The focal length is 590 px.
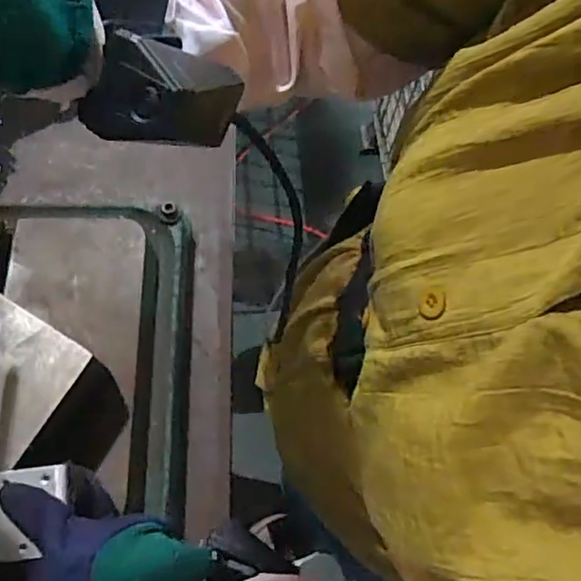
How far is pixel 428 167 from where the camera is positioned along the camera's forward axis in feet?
0.86

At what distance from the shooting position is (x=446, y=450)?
0.24 m

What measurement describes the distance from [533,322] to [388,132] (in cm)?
22.4

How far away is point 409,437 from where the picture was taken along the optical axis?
0.26m

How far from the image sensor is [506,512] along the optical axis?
23.0cm

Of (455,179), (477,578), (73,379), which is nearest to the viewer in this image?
(477,578)

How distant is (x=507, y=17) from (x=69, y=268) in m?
0.47

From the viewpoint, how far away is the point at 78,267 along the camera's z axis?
589 mm

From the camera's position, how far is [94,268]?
0.59m

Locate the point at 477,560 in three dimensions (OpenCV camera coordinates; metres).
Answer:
(0.067, 0.097, 0.234)

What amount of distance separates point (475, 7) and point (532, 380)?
16.7 centimetres

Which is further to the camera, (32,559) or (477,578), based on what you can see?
(32,559)

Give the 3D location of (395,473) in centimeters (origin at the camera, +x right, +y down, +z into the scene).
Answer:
(4.5, 7.9, 27.4)

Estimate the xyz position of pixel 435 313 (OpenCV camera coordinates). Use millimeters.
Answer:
(60, 9, 258)

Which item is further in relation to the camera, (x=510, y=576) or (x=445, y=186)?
(x=445, y=186)

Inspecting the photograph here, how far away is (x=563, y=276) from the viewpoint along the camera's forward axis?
0.21 metres

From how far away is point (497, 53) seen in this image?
252mm

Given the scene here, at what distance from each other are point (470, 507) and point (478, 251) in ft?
0.32

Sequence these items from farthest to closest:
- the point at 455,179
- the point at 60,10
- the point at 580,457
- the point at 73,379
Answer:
1. the point at 73,379
2. the point at 455,179
3. the point at 580,457
4. the point at 60,10

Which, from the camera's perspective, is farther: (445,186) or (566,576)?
(445,186)

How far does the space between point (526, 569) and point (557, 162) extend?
143 mm

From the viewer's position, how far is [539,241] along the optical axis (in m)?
0.23

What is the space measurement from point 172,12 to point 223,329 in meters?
0.48
